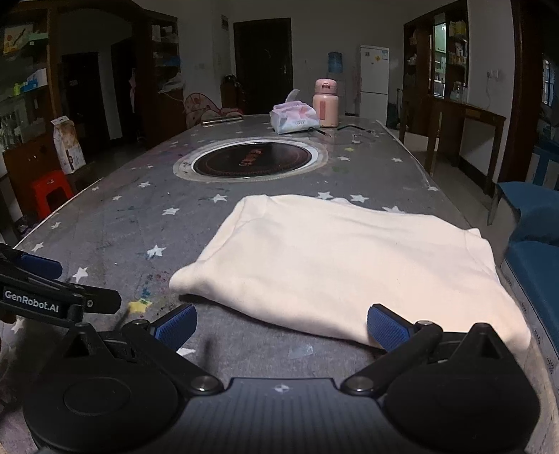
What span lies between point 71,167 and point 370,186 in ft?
7.30

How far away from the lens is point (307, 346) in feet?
0.53

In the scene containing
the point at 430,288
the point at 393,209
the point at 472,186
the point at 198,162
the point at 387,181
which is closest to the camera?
the point at 430,288

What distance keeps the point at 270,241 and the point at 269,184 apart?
0.589 ft

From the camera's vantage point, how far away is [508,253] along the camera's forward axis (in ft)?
2.40

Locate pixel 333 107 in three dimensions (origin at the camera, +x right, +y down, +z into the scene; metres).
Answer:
(0.157, -0.352, 0.715)

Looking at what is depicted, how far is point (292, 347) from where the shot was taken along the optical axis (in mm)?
161

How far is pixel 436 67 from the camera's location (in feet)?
10.49

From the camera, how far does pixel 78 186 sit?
1686 mm

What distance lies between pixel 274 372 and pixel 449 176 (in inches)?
109.00

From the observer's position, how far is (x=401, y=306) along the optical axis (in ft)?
0.53

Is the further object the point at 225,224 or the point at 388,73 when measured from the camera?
the point at 388,73

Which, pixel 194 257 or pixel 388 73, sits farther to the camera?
pixel 388 73

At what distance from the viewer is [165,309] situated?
190 mm

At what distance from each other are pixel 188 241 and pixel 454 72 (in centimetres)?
358.7

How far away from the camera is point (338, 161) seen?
0.47m

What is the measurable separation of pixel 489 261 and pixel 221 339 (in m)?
0.23

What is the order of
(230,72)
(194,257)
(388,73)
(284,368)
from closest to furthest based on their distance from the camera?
(284,368), (194,257), (388,73), (230,72)

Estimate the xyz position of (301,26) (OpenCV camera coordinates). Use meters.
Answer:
(0.379, -3.537, 3.670)

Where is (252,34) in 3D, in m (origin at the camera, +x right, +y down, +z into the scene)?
(-0.483, -3.472, 3.816)

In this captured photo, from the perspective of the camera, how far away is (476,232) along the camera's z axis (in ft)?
0.73

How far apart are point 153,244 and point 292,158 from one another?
0.32m
